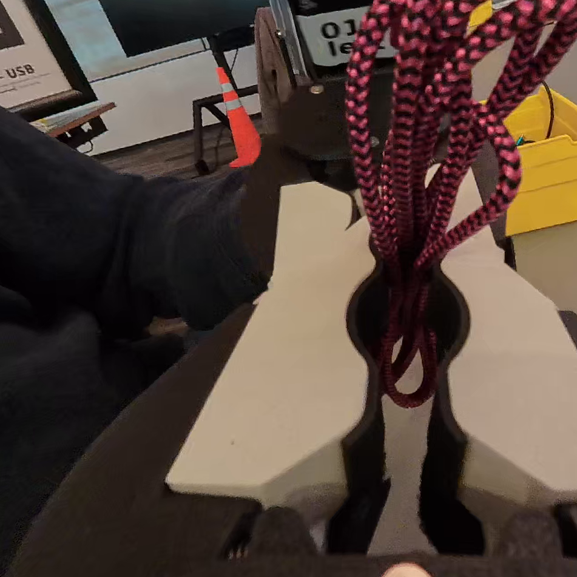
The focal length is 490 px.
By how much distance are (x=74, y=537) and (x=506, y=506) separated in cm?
5.4

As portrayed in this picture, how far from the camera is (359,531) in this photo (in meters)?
0.289

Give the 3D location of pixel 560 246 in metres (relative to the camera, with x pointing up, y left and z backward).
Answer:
(0.045, -0.279, -0.440)

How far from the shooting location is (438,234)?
10.4cm

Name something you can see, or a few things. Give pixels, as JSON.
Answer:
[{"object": "cable", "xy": [421, 121]}]

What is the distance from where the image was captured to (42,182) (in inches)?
15.83

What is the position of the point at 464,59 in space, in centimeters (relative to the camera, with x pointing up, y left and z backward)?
(3.7, -2.9, -7.2)

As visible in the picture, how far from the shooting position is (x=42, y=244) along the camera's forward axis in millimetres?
399

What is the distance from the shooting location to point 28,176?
1.303ft

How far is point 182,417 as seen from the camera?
0.261 feet

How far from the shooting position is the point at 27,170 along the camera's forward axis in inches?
15.61

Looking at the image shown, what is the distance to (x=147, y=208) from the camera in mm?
432
